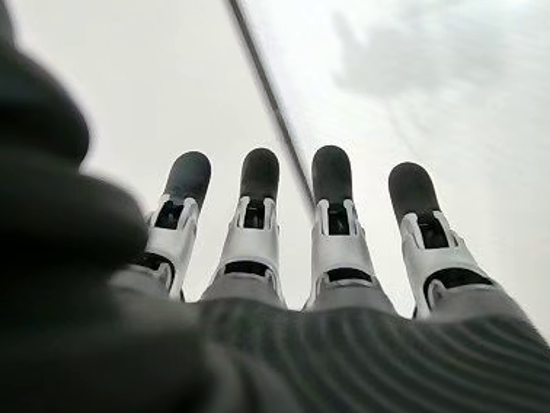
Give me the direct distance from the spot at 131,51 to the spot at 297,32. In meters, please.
~0.316 meters
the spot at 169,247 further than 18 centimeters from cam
No
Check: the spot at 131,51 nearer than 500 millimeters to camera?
Yes
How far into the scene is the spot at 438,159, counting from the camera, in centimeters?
Approximately 66.5 centimeters.
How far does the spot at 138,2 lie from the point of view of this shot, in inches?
I'd estimate 14.6 inches.
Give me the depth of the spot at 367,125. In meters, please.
Approximately 0.665 meters.
